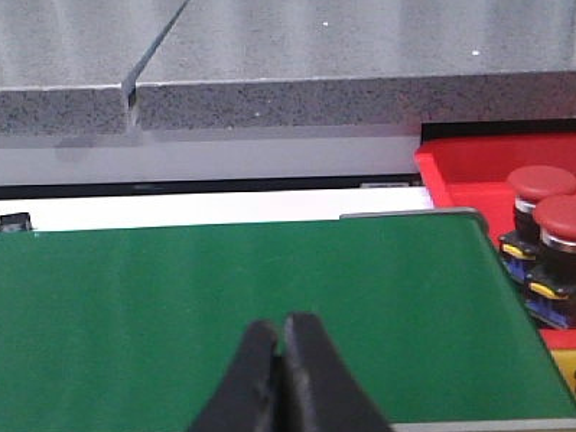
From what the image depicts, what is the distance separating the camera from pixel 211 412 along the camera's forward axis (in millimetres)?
85

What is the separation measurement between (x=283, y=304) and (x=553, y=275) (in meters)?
0.15

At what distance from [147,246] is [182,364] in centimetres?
9.5

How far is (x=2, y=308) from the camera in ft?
1.07

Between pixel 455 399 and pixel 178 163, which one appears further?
pixel 178 163

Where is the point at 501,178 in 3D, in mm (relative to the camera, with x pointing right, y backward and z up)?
(166, -557, 29)

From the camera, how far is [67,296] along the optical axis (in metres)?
0.33

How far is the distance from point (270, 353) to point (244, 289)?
0.771 feet

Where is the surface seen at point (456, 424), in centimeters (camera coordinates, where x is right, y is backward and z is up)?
(5.9, -25.6, -7.3)

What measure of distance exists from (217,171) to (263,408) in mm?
488

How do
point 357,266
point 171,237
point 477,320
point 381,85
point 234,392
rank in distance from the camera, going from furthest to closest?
point 381,85, point 171,237, point 357,266, point 477,320, point 234,392

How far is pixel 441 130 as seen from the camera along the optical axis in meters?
0.55

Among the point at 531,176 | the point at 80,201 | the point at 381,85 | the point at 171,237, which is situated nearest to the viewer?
the point at 171,237

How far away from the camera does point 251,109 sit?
1.720 feet

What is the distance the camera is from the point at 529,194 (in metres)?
0.39

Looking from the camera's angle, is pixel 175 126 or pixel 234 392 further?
pixel 175 126

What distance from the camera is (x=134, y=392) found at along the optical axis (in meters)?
0.28

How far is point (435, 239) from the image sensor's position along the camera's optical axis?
0.36 metres

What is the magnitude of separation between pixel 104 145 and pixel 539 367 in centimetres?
38.0

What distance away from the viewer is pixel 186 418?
0.27 meters

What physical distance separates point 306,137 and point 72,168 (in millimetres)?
188

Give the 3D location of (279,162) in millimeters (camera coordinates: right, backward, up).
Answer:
(-7, -563, 43)

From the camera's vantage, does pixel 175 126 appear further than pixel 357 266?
Yes
